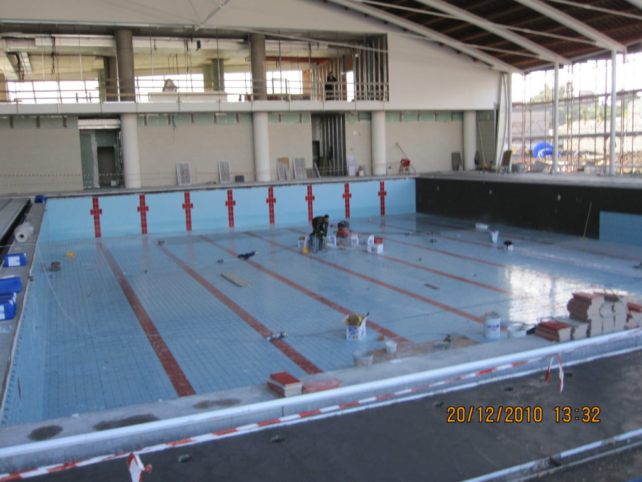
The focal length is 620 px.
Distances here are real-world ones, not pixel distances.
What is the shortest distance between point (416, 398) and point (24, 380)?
276 cm

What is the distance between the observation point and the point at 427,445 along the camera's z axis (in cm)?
299

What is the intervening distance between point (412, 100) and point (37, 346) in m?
17.4

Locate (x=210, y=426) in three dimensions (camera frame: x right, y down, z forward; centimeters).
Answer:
(-57, 96, 319)

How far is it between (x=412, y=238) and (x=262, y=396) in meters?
10.9

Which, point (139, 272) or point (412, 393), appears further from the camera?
point (139, 272)

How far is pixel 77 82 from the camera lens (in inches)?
1162

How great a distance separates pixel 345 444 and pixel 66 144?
690 inches

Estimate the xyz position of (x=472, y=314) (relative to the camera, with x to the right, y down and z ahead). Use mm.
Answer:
(1875, 912, 7645)

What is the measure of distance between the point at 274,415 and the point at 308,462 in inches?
20.2

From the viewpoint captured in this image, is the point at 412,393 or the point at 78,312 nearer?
the point at 412,393

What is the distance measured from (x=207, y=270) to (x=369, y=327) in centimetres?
467

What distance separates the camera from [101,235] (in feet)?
53.6

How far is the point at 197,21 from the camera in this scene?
711 inches

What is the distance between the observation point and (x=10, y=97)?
2489 centimetres

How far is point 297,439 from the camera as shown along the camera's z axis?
3.06 meters

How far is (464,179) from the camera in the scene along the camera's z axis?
17.3 metres

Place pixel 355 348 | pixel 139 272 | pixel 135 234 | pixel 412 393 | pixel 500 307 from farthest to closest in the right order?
pixel 135 234 > pixel 139 272 > pixel 500 307 > pixel 355 348 > pixel 412 393

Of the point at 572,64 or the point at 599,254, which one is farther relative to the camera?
the point at 572,64

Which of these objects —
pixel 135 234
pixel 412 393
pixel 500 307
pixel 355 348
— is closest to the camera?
pixel 412 393

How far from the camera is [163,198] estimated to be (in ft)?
55.9

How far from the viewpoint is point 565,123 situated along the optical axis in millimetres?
23062

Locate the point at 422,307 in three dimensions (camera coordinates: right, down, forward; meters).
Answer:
(1.32, 0.87, 8.08)
